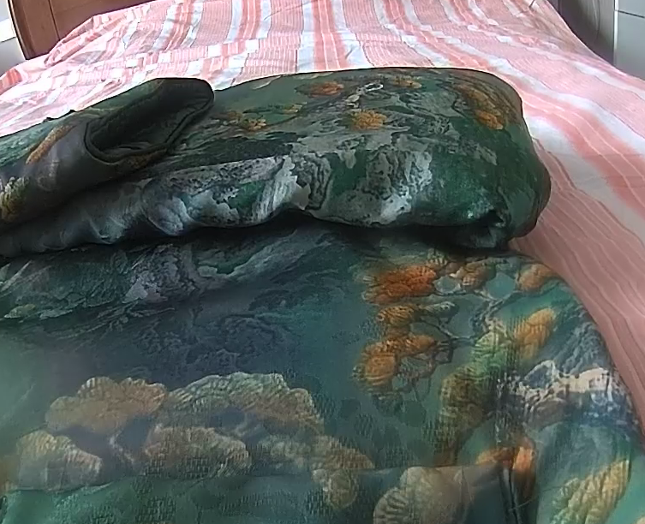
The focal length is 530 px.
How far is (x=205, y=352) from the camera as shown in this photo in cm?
15.3

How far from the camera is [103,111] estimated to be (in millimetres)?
223

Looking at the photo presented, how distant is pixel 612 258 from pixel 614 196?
8.7cm

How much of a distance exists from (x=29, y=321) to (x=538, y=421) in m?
0.176

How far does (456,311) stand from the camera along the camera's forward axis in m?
0.163

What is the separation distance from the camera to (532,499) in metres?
0.104

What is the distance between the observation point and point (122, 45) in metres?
1.309

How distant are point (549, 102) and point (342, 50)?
0.450 metres

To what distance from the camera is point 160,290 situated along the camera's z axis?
19.1 centimetres

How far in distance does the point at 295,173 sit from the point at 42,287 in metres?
0.114

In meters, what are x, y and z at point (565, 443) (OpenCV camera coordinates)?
(0.061, 0.040, 0.114)

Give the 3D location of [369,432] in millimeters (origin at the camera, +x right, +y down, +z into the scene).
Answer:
(12, 40, 122)

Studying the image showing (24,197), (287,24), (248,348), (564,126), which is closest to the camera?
(248,348)

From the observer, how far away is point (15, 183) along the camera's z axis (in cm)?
20.5

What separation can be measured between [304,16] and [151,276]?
1296 millimetres

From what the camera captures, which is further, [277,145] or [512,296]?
[277,145]

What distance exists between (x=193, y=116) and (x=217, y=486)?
0.224 meters

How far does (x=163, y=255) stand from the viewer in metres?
0.212

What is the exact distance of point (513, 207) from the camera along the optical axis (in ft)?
0.617

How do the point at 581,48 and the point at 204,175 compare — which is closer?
the point at 204,175

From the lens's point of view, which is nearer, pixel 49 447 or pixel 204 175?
pixel 49 447

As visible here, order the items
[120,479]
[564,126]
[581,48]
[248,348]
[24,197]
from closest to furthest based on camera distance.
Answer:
[120,479] < [248,348] < [24,197] < [564,126] < [581,48]

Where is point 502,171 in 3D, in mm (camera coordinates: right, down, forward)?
(69, -38, 196)
